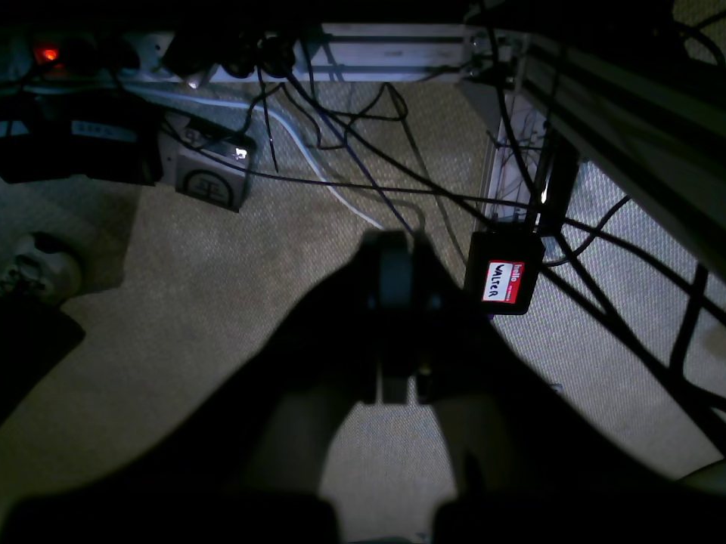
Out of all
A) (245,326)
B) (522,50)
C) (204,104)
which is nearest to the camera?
(522,50)

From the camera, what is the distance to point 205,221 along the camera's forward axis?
69.1 cm

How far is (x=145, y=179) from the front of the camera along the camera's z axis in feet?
2.035

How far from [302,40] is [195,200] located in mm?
321

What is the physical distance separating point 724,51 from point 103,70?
30.91 inches

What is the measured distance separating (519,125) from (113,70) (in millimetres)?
462

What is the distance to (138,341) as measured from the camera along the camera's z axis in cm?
85.5

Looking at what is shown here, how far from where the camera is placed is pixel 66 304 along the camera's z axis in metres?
0.822

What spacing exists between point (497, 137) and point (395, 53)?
0.587 feet

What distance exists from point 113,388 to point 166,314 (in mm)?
283

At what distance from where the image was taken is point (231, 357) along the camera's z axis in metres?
0.855

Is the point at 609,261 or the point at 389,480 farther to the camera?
the point at 389,480

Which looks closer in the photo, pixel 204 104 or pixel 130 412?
pixel 204 104

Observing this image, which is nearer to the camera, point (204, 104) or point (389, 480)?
point (204, 104)

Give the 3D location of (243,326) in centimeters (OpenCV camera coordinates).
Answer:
(-22.8, 10.4, 80.8)

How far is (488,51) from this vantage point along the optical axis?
0.445 m

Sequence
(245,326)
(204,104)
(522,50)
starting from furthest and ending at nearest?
(245,326), (204,104), (522,50)

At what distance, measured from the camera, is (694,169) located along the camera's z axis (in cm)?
17.8

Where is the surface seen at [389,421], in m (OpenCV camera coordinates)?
(0.060, 0.333, 0.910)

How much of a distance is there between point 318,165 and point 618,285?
580 millimetres

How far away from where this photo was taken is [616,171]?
24.5cm

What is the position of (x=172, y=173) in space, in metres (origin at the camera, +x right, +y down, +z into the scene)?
(-0.280, -0.146, 0.630)

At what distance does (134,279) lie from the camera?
2.531ft
